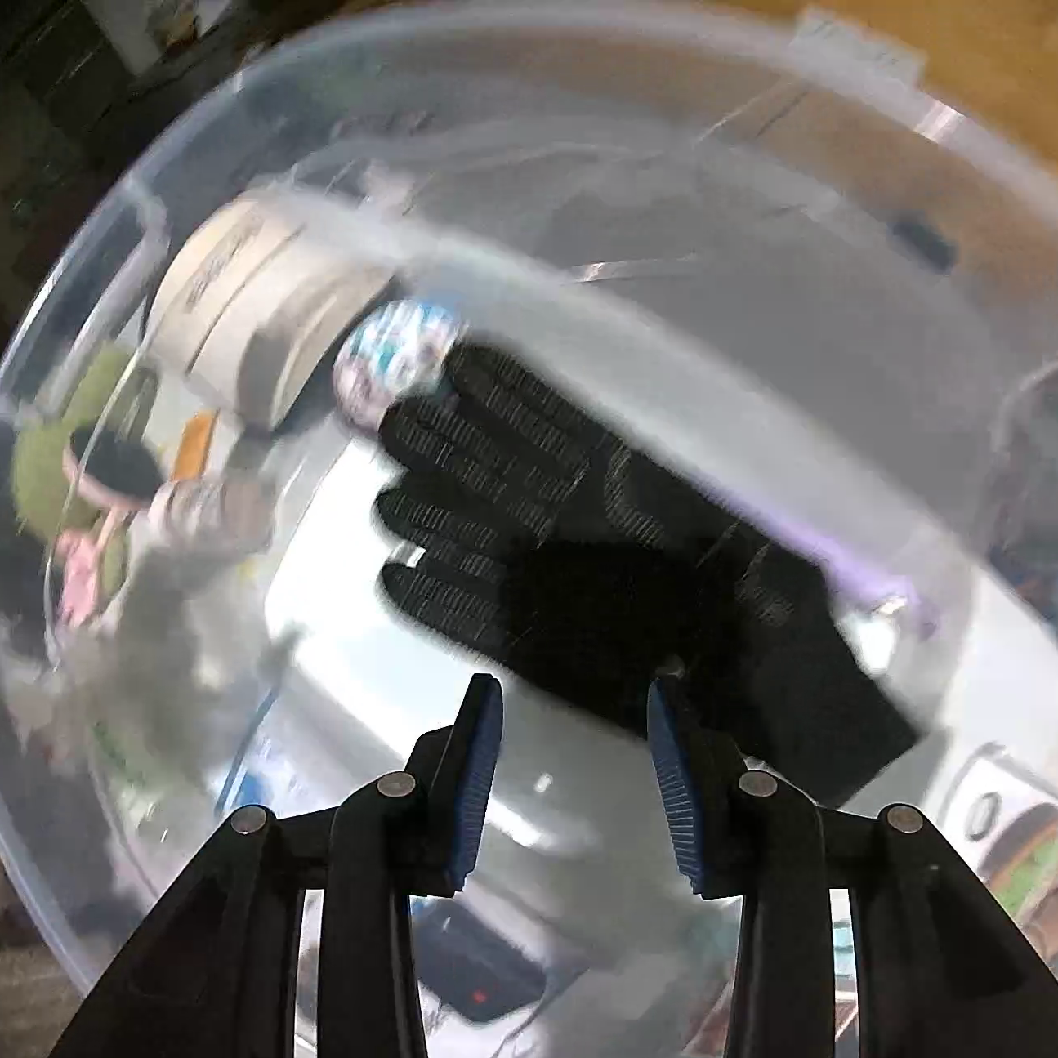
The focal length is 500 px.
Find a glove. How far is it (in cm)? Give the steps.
Pixel: (573, 562)
Edges: (566, 699), (705, 496)
Size in pixels = √((705 − 566)² + (699 − 496)²) = 246 px
Actual size ≈ 9.9 cm
Depth = focal length × actual size / size in pixels = 500 × 9.9 / 246 = 20.1 cm
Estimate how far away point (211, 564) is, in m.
0.264
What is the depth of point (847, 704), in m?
0.174
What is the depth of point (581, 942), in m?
0.207
